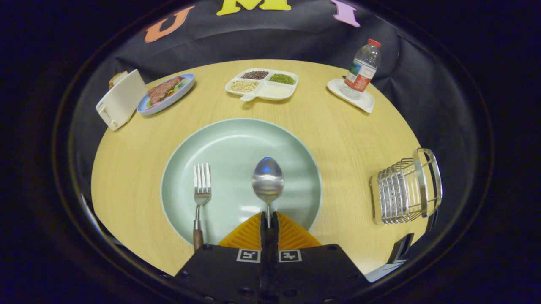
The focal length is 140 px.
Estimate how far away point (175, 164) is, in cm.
14.7
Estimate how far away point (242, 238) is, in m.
0.084
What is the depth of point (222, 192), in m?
0.151
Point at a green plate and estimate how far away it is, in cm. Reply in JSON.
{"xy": [296, 147], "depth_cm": 17.6}
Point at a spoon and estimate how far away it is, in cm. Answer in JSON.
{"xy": [268, 180], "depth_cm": 15.4}
